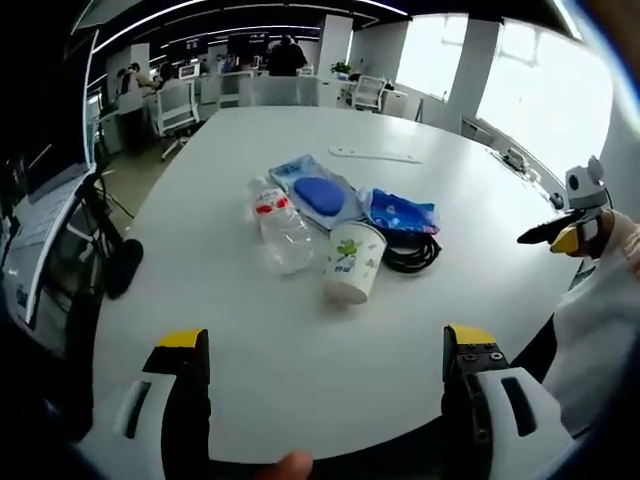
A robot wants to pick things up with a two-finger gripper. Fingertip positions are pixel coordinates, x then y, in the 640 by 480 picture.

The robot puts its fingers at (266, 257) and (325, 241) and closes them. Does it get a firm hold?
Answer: No

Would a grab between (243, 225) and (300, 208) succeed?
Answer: Yes

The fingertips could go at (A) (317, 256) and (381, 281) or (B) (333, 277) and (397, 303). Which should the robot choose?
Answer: A

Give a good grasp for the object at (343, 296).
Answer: [[317, 252], [383, 277]]

